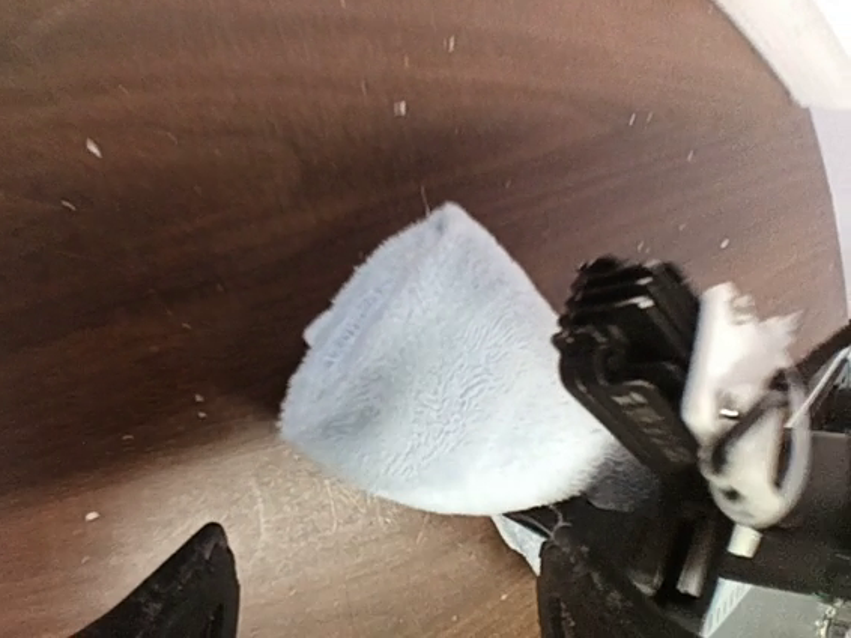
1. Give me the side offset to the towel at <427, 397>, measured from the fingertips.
12mm to the right, more or less.
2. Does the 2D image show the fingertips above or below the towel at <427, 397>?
The fingertips appear below the towel at <427, 397> in the 2D image.
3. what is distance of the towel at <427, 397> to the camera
About 153mm from the camera.
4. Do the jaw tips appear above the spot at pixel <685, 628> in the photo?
Yes.
